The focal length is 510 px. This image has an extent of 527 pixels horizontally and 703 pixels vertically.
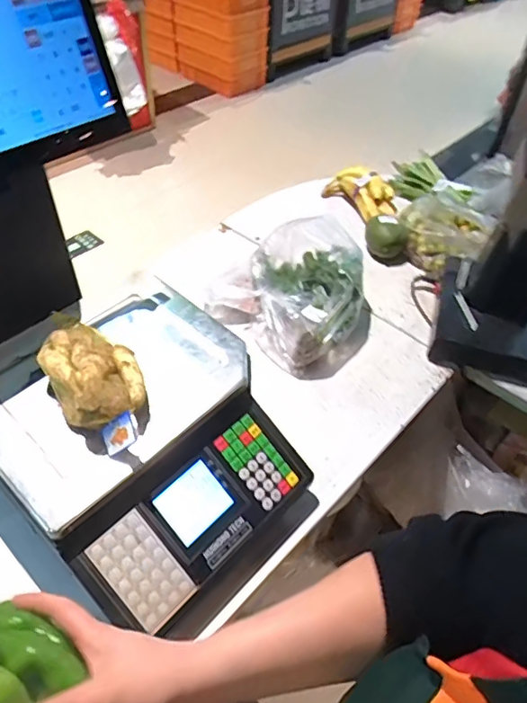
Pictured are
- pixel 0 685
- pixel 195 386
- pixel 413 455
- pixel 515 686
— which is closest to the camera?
pixel 515 686

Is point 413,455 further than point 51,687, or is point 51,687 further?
point 413,455

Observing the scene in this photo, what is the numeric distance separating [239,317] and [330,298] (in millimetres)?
187

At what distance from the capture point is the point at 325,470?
2.596 ft

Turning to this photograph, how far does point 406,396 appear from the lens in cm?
88.4

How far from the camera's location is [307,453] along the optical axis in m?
0.814

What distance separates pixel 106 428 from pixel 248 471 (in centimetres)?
20.0

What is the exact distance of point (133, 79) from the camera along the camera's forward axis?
2458 millimetres

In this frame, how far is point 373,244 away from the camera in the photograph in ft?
3.675

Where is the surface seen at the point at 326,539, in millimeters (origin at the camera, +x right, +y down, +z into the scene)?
(162, 489, 1325)

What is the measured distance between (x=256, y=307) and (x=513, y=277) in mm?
509

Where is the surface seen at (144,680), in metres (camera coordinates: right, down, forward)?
(-0.081, 0.223, 0.345)

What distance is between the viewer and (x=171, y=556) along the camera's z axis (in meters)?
0.619

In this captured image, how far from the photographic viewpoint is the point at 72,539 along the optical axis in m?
0.576

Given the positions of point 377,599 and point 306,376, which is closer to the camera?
point 377,599

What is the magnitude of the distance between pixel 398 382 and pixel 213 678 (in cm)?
64.2

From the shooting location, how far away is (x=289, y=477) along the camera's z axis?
71.0 cm

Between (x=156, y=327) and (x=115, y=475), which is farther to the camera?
(x=156, y=327)

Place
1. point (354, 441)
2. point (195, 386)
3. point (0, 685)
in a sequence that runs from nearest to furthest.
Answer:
1. point (0, 685)
2. point (195, 386)
3. point (354, 441)

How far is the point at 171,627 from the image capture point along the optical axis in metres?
0.607

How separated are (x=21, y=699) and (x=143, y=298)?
1.881 feet

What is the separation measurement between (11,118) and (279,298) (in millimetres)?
520

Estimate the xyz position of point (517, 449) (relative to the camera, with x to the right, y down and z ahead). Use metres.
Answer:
(0.522, 0.203, 1.050)
